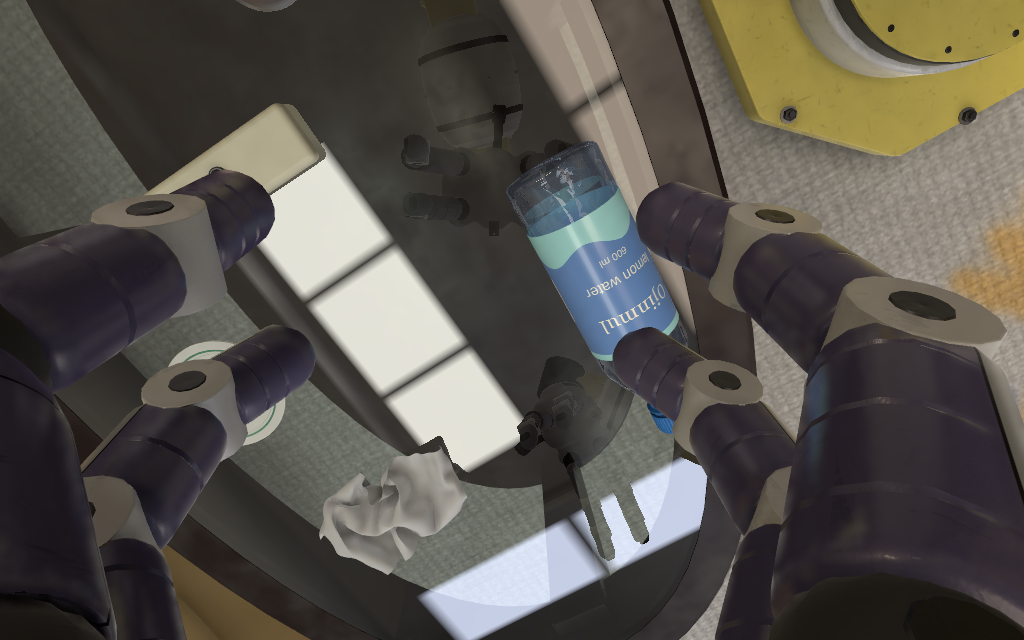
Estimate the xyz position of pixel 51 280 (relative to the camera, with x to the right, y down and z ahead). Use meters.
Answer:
(-0.092, -0.008, 0.109)

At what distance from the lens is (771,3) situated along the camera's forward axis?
2.514ft

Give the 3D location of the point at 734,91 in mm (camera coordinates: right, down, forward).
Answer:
(348, -357, 848)

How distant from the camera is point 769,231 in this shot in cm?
14.7

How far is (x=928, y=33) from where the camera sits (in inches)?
26.81

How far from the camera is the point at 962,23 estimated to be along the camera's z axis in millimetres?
678

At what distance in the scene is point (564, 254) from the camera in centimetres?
33.8

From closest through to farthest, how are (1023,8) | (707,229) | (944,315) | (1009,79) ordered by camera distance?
(944,315)
(707,229)
(1023,8)
(1009,79)

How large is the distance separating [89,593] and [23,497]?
0.048 ft

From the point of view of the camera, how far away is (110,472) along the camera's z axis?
0.139 m

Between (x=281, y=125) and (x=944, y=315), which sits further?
(x=281, y=125)

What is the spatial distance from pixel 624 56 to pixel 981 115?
0.865m

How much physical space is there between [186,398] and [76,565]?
4.55 inches

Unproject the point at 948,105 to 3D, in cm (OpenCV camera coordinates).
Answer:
(66.0, -32.4, 81.9)

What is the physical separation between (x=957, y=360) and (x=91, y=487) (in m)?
0.188

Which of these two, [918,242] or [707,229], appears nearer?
[707,229]

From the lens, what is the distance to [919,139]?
836 millimetres

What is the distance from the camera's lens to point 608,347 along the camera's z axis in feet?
1.193

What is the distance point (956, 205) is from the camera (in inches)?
36.17

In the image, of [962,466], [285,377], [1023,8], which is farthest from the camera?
[1023,8]

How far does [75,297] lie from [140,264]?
17 mm

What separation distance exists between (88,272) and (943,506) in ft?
0.500

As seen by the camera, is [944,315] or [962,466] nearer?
[962,466]
